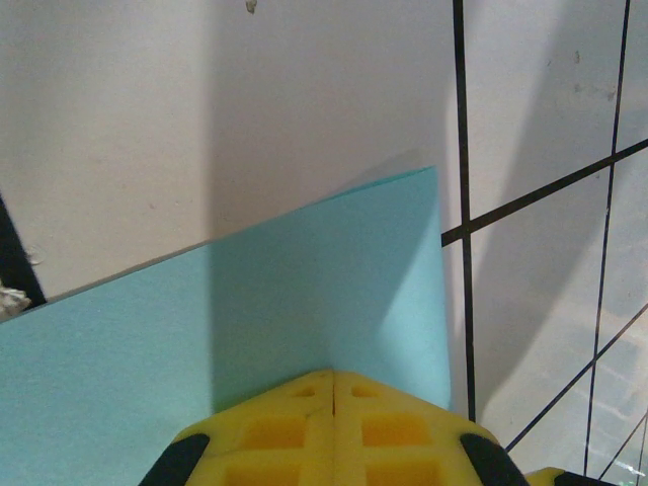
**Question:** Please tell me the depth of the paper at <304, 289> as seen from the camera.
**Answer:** Looks like 0.085 m.

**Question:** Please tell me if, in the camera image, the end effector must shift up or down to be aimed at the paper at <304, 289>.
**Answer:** Looks like up.

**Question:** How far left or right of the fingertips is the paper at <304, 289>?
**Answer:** For the paper at <304, 289>: 0.005 m left.

